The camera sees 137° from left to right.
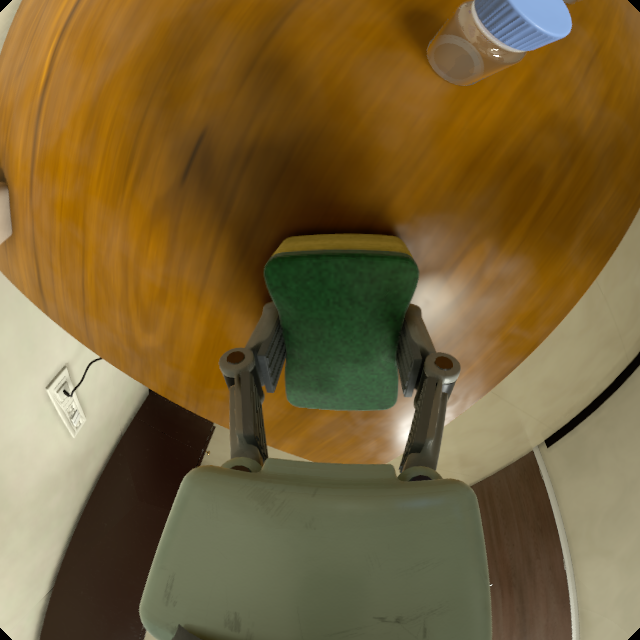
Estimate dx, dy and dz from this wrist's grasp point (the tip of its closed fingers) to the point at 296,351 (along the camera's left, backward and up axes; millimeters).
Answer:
(23, 4, -8)

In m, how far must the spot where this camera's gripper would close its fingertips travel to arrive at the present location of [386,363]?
0.027

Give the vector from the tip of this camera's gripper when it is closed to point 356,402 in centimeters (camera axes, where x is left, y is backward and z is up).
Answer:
(-1.0, -1.2, -4.0)

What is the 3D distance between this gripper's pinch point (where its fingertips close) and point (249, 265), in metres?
0.062

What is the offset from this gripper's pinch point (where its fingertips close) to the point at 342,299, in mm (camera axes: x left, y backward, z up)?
(1, 24, 16)

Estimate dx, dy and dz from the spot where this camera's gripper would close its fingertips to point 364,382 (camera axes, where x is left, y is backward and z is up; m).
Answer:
(-0.013, -0.002, -0.026)

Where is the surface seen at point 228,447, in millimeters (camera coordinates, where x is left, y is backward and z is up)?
(678, -1751, -945)

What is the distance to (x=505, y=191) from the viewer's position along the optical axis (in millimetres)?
102

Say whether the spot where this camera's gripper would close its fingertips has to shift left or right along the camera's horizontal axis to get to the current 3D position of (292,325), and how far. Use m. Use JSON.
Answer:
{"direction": "left", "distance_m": 0.024}

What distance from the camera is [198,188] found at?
0.119 m

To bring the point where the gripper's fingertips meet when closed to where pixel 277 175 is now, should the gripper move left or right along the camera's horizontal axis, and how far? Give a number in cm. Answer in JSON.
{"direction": "left", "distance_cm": 3.1}

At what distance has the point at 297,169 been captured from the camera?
112mm

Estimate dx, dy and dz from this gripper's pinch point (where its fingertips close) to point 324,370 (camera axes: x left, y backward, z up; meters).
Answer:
(0.009, 0.000, -0.019)

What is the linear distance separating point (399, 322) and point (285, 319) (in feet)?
0.171

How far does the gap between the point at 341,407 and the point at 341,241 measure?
0.094 meters

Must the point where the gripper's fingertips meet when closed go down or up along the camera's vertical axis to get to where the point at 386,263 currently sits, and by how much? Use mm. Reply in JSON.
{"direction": "up", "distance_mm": 29}

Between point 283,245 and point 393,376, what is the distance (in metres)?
0.086

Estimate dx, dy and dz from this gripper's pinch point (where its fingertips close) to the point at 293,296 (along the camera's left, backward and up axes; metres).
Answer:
(0.022, 0.022, 0.017)

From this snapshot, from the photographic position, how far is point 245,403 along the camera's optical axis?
0.085 m

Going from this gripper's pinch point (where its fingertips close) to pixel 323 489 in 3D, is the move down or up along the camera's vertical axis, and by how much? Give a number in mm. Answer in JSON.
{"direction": "down", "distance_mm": 28}
